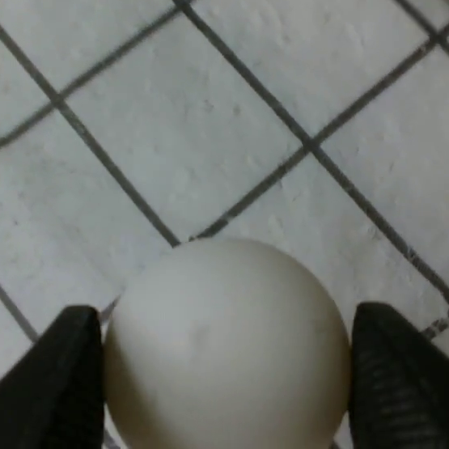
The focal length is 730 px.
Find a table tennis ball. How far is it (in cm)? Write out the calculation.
Position in the image: (226, 377)
Edge pixels: (104, 344), (348, 344)
Span in the image = 348 − 104 = 244 px
True span ≈ 3.7 cm
Depth = focal length × true span ÷ span in the image = 730 × 3.7 ÷ 244 = 11.1 cm
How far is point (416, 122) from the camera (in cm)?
17.0
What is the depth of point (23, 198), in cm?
17.5
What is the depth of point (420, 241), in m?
0.164
